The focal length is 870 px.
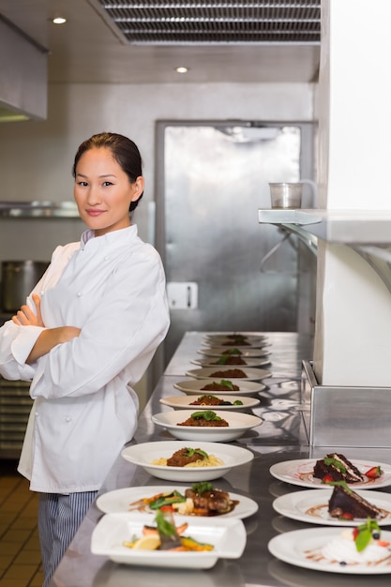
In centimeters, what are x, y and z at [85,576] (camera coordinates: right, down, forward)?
(-19, 50, 153)

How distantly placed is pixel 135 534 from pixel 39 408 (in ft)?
3.11

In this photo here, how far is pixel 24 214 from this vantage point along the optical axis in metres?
6.25

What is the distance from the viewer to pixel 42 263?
6000mm

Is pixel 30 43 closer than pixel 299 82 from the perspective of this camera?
Yes

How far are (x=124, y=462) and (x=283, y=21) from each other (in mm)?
2851

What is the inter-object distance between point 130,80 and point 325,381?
4219mm

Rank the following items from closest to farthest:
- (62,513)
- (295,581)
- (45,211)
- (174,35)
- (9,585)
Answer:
(295,581), (62,513), (9,585), (174,35), (45,211)

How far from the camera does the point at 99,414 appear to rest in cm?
241

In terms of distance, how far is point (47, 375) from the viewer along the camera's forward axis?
2.29m

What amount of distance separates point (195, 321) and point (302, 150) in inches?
59.1

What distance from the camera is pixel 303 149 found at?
6.39m

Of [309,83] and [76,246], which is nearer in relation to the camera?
[76,246]

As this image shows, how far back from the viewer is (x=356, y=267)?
2.46 metres

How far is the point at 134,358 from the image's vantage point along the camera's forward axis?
2.40 meters

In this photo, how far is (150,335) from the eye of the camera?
2359mm

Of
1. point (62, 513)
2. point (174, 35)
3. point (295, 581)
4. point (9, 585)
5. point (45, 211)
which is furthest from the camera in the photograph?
point (45, 211)

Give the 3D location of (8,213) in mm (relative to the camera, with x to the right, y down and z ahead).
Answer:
(-1351, -581, 6270)

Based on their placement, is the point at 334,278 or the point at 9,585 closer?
the point at 334,278

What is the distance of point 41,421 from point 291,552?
1078mm

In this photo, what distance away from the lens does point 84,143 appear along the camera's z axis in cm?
252

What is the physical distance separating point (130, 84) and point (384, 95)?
4245mm

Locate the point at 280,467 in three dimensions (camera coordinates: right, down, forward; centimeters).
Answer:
(21, 42, 212)
